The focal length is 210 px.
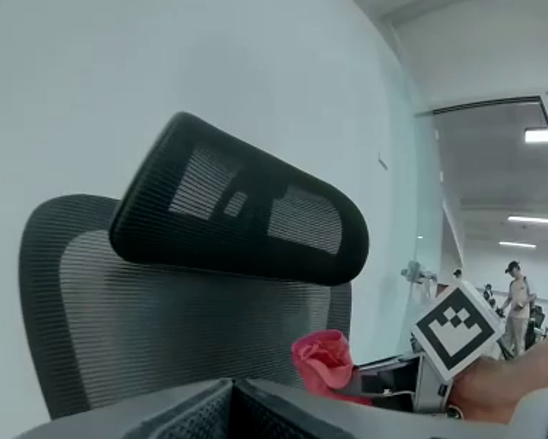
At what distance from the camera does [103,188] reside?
0.245 metres

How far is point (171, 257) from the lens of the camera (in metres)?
0.188

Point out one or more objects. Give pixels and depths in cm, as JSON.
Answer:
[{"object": "cloth", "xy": [323, 357], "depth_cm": 22.0}]

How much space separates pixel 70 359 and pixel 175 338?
11.6 centimetres

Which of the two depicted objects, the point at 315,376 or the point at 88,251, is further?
the point at 315,376

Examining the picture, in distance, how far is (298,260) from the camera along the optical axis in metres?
0.301

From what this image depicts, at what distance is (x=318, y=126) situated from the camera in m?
0.589

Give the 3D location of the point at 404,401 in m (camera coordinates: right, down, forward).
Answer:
(0.145, 0.170, 0.158)

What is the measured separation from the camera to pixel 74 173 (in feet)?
0.725

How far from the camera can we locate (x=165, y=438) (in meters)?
0.040

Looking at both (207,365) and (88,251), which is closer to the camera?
(88,251)

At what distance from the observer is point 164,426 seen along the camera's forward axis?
0.042 metres

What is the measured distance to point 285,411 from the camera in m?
0.061

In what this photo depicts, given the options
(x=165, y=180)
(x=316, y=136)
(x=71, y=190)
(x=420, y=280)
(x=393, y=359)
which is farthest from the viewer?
(x=420, y=280)

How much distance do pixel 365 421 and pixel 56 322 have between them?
9.59 inches

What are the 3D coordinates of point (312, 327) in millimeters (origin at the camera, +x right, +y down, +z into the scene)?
(76, 190, 358)

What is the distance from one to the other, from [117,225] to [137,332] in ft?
0.410

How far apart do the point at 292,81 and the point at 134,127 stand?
420 mm
